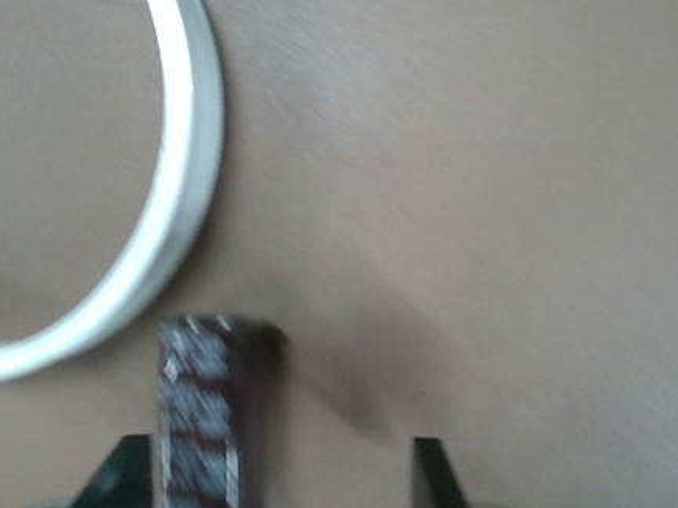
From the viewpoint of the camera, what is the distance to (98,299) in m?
0.174

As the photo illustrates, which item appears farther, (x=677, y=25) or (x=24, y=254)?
(x=24, y=254)

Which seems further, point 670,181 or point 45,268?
point 45,268

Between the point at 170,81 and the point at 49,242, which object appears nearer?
the point at 170,81

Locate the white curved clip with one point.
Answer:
(151, 248)

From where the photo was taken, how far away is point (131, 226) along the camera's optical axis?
7.49 inches

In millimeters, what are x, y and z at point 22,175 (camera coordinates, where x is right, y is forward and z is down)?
(-105, 195, -26)

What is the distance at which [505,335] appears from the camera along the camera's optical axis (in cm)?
17.5

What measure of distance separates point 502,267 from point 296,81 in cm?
8.1

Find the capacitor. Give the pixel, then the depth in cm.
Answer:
[204,451], 16.3 cm

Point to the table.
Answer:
(532, 109)

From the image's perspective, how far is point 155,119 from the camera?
0.187 m

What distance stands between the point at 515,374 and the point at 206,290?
96mm

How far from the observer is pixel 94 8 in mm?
189

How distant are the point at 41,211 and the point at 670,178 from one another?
19.0cm

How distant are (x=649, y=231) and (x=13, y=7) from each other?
0.207 m

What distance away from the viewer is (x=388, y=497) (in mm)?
182

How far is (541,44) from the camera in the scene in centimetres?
16.9

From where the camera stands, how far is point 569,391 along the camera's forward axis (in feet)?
0.566

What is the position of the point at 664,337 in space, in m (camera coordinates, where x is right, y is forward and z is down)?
(0.089, 0.168, 0.023)
